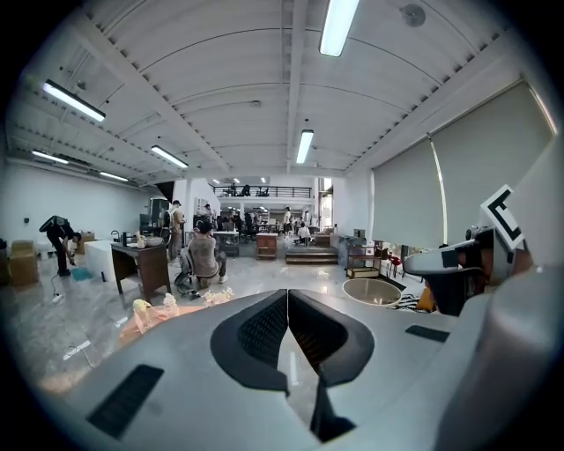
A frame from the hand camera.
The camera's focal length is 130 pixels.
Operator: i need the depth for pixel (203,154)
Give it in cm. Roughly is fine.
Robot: 286 cm
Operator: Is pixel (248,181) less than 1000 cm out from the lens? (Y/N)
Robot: Y
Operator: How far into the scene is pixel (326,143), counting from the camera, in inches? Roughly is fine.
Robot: 98 in
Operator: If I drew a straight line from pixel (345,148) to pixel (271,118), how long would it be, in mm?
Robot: 1750 mm
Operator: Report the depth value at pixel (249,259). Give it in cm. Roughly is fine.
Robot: 363 cm
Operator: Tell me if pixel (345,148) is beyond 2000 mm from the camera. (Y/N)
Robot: Y
